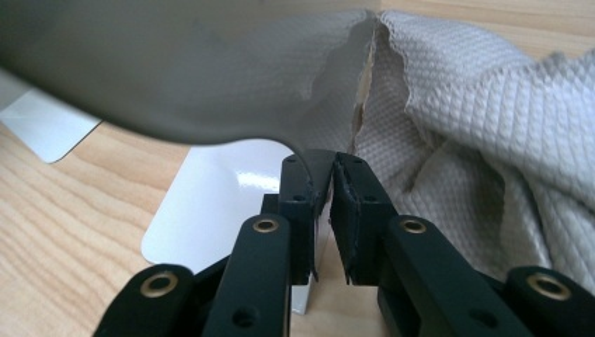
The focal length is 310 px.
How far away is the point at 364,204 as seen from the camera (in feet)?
0.249

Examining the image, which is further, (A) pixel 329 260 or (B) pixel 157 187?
(B) pixel 157 187

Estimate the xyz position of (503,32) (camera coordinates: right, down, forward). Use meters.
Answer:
(0.121, -0.080, 0.176)

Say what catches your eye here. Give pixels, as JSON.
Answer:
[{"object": "grey textured cloth", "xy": [491, 141]}]

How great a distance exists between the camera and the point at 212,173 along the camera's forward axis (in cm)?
16.3

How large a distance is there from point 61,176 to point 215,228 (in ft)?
0.363

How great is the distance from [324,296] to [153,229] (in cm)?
9.1

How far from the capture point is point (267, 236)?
0.223ft

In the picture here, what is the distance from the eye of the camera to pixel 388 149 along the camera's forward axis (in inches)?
5.65

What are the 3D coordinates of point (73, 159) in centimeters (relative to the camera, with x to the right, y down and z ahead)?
(-13.7, -0.6, 18.6)

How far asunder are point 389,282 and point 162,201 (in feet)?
0.417

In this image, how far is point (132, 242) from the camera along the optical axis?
151 mm

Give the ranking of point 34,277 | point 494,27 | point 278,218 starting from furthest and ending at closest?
point 494,27 > point 34,277 > point 278,218

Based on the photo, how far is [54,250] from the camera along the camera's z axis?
0.513ft

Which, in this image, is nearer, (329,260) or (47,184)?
(329,260)

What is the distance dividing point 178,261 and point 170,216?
0.080ft

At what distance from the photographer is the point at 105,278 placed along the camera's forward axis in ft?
0.471

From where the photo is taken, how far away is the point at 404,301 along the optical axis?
0.069 meters
